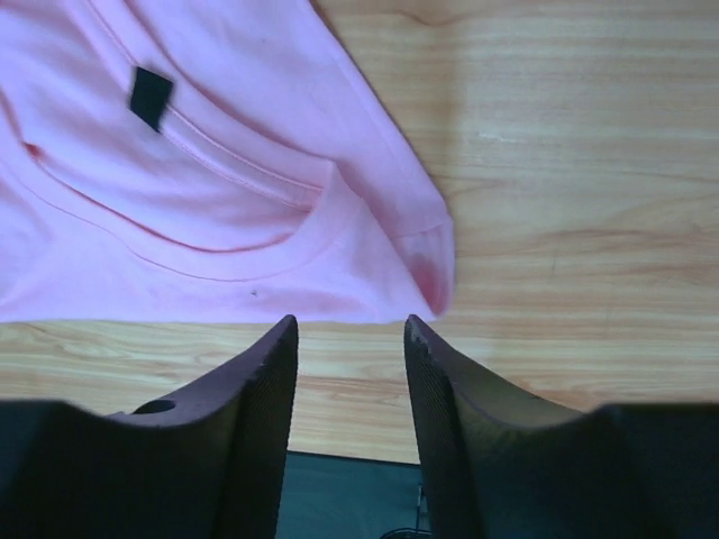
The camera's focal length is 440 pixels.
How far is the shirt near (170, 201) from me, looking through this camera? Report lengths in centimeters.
19.3 centimeters
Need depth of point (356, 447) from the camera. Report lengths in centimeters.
27.9 centimeters
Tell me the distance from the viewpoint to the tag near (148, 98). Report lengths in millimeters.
174 millimeters
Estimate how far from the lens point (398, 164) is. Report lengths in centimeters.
18.4 centimeters
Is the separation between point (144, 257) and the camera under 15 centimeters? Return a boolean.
False
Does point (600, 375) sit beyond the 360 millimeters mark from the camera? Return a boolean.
False
